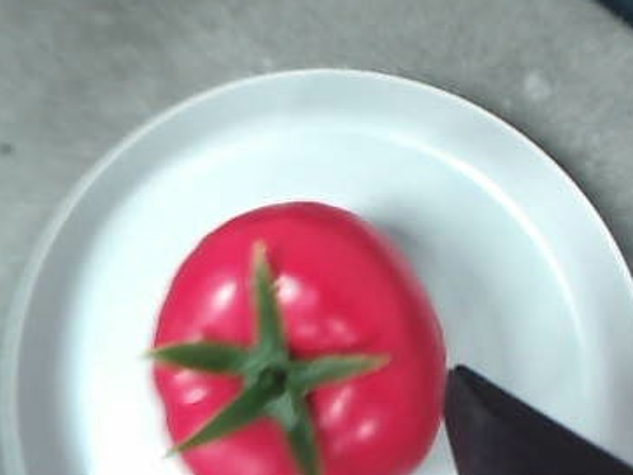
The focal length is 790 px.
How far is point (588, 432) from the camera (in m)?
0.21
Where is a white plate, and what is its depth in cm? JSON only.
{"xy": [521, 269], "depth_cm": 23.3}
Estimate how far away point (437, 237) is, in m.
0.24
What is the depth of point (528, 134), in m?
0.25
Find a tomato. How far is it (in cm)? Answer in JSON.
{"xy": [300, 356], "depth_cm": 18.5}
